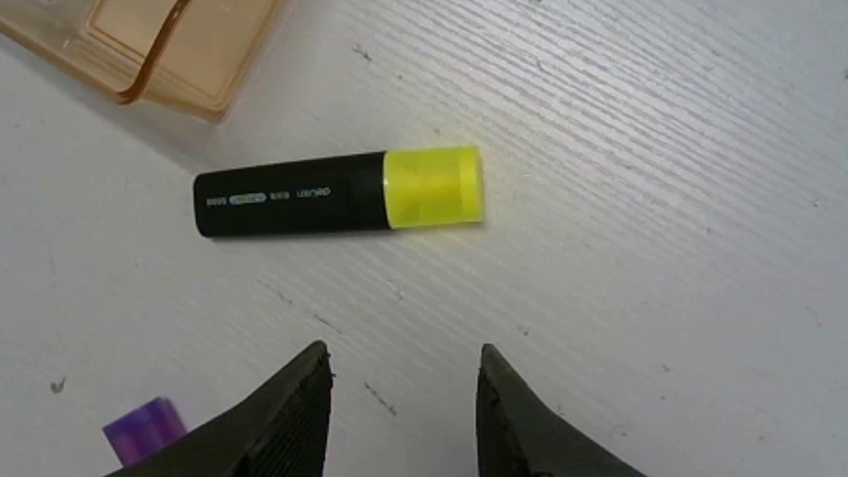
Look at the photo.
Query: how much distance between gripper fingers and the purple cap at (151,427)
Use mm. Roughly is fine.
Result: 166 mm
